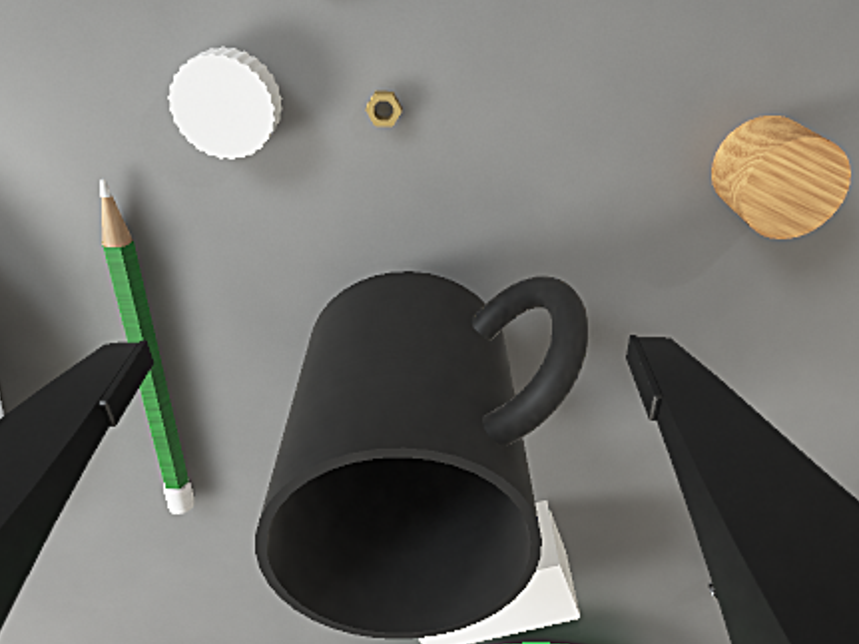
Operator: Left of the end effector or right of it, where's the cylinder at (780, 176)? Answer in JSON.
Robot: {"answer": "right"}
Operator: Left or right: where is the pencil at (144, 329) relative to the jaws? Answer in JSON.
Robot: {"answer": "left"}
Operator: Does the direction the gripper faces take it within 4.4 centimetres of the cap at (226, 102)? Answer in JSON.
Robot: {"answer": false}
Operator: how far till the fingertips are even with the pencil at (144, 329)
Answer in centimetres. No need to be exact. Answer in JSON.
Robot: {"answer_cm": 11}
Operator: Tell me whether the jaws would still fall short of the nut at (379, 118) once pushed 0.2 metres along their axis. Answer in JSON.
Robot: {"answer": false}
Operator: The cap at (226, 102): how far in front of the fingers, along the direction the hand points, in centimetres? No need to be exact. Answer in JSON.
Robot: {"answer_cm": 11}
